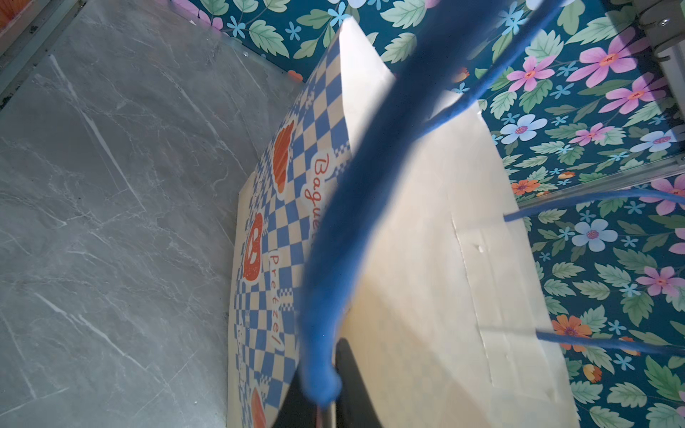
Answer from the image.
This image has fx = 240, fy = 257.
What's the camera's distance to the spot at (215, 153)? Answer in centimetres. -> Roughly 35.6 centimetres
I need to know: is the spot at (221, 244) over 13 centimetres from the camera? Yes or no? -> Yes
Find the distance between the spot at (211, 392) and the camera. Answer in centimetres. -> Roughly 27.8 centimetres
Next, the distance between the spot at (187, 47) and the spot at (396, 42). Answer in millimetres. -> Roughly 353 millimetres
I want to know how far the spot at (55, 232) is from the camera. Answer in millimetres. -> Roughly 248 millimetres
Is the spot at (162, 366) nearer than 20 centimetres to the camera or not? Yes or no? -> No
